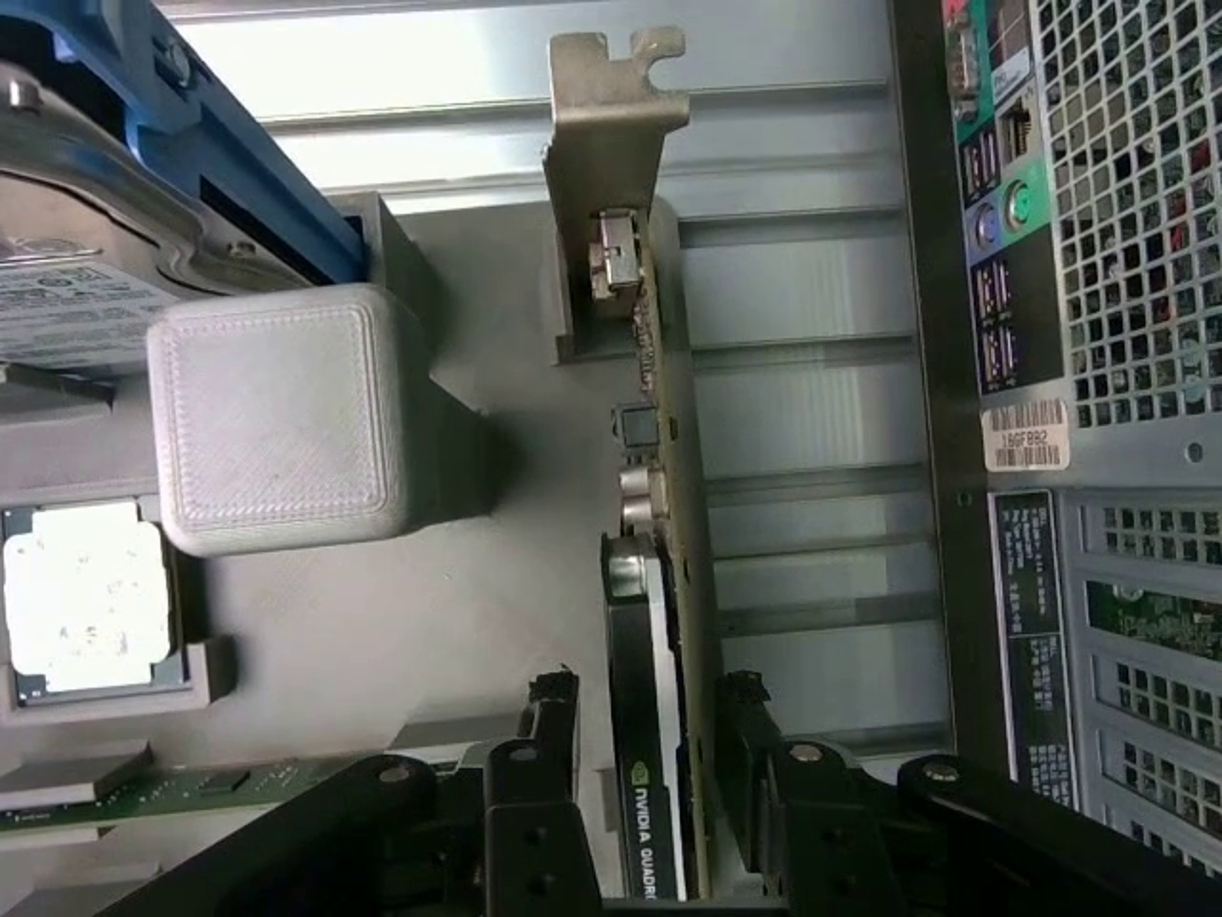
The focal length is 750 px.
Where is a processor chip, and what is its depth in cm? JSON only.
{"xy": [86, 602], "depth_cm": 20.1}
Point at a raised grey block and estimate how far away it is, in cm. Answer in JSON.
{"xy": [277, 423], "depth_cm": 8.2}
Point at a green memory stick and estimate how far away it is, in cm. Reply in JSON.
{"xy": [155, 791], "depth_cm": 20.0}
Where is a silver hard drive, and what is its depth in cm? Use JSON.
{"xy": [77, 287], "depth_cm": 13.3}
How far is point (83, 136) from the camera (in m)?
0.088
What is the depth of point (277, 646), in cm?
21.9
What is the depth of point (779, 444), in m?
0.229
